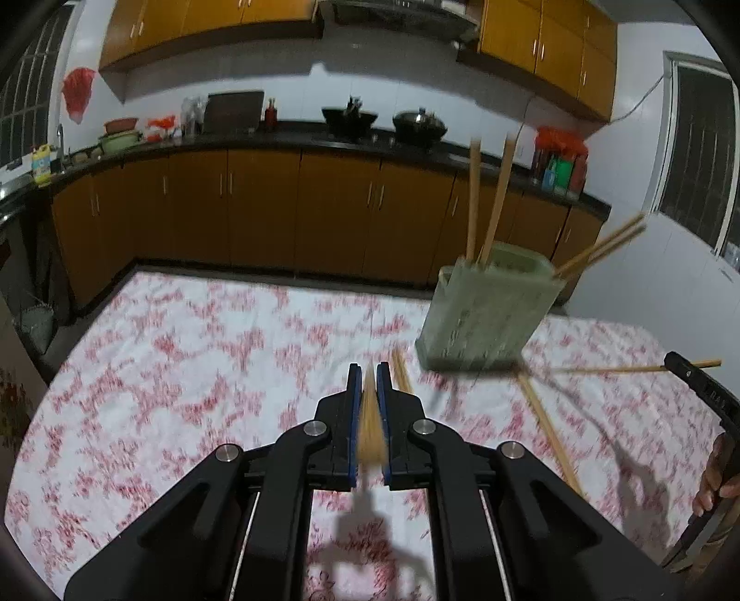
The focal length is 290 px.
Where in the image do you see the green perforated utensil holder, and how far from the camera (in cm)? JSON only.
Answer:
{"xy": [485, 314], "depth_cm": 27.6}

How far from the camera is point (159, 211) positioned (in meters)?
1.265

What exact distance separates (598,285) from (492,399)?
186.4cm

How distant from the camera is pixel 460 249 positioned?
153.3cm

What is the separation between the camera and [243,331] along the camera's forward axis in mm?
326

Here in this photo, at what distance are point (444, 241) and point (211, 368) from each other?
4.649 ft

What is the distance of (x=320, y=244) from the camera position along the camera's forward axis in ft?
4.850

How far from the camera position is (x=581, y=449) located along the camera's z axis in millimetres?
238

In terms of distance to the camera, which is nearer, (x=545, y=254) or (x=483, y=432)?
(x=483, y=432)

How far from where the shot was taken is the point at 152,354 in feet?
0.849

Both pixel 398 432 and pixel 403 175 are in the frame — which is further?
pixel 403 175

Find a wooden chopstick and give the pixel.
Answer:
[371, 431]

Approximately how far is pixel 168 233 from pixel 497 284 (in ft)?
5.743

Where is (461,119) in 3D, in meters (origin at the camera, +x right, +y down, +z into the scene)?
(0.627, -1.229, 1.588)

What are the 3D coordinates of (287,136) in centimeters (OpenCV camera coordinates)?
(-43.3, -87.1, 129.8)

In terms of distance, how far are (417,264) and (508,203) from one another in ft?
2.062

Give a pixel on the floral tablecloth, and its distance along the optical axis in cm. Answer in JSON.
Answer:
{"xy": [184, 369], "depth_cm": 25.8}

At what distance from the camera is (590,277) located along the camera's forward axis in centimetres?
156.6

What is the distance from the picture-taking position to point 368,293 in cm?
158.9

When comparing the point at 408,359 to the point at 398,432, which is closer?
the point at 398,432
